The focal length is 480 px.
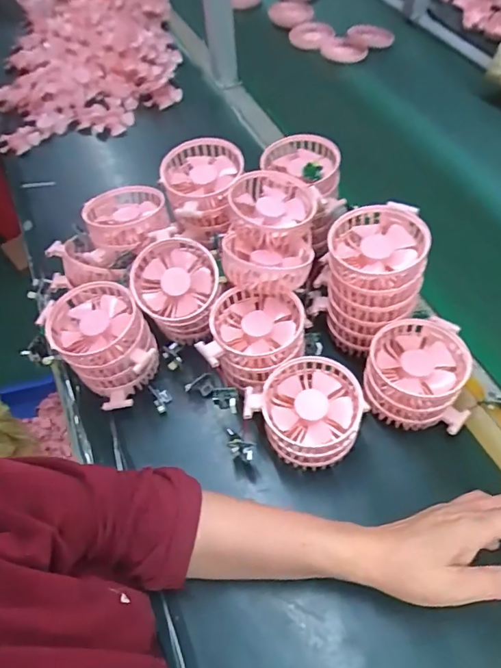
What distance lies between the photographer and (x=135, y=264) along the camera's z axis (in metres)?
0.536

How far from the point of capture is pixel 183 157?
23.12 inches

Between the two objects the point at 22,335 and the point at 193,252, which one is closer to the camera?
the point at 193,252

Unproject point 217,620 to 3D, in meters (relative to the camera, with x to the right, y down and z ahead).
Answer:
(-0.029, 0.250, 0.422)

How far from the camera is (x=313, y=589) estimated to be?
431 mm

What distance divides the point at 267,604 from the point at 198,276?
1.075 feet

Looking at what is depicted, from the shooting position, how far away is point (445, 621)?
39.9cm

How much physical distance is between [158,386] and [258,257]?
0.192 meters

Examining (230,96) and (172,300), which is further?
(230,96)

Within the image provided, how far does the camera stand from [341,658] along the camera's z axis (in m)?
0.393

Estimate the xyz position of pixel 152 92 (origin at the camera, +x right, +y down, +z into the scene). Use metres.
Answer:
(-0.200, -0.494, 0.986)

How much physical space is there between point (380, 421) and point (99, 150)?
765 mm

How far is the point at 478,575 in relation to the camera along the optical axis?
34.7 centimetres

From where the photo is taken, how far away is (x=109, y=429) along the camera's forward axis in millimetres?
545

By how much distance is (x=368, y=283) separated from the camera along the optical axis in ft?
1.471

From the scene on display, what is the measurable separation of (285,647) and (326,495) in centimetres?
14.0

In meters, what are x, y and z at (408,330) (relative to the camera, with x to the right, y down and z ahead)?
(0.162, -0.004, 0.496)

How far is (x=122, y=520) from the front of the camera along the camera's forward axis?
376 mm

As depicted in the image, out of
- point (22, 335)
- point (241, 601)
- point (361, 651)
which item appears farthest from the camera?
point (22, 335)

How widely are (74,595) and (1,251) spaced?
181.7 cm

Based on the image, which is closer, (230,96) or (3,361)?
(230,96)

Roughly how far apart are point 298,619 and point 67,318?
1.211 feet

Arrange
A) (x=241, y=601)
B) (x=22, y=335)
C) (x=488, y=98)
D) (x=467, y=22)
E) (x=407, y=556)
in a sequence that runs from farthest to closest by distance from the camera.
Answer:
(x=22, y=335), (x=467, y=22), (x=488, y=98), (x=241, y=601), (x=407, y=556)
